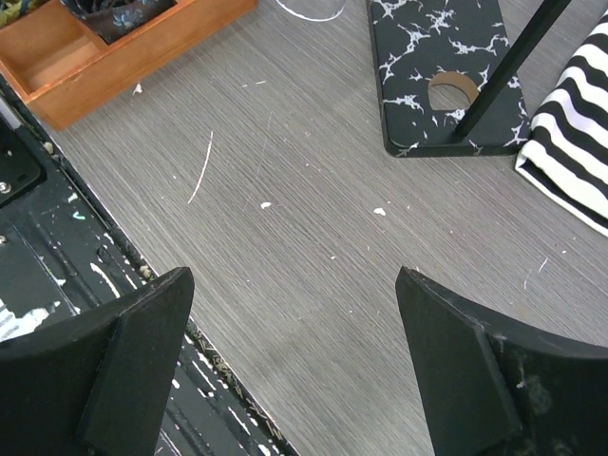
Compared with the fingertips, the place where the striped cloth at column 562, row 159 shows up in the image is higher.
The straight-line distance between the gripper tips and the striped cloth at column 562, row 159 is 13 inches.
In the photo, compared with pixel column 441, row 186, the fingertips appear lower.
